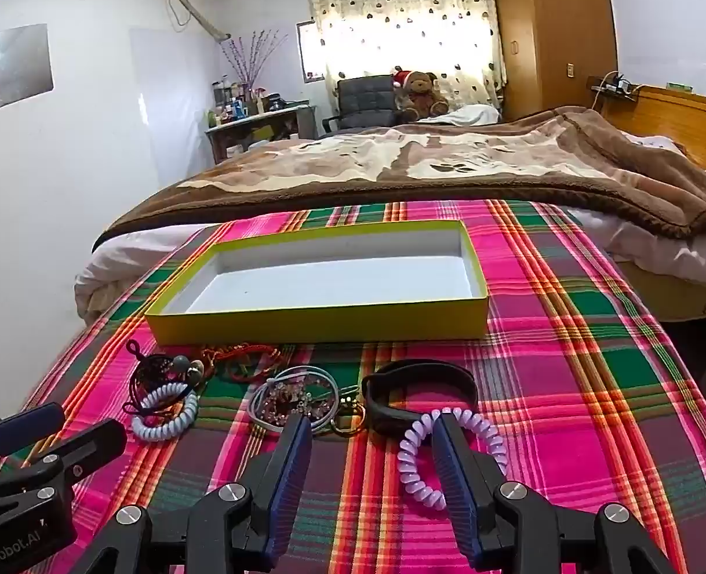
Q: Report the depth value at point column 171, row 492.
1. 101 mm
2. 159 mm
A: 2
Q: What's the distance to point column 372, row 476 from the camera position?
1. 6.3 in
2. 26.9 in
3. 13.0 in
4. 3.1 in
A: 1
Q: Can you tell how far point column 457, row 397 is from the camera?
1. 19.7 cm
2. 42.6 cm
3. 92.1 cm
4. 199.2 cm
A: 1
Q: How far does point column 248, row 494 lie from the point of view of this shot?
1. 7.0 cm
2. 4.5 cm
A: 1
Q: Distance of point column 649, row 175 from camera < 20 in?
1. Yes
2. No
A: 2
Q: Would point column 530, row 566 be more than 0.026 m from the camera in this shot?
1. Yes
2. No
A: 1
